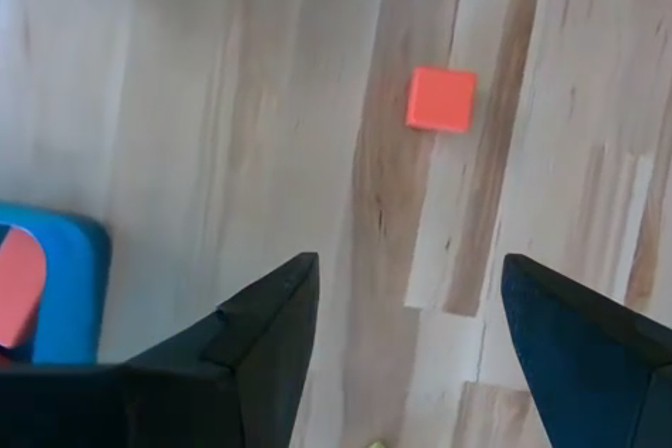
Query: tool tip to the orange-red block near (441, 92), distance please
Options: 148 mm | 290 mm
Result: 148 mm
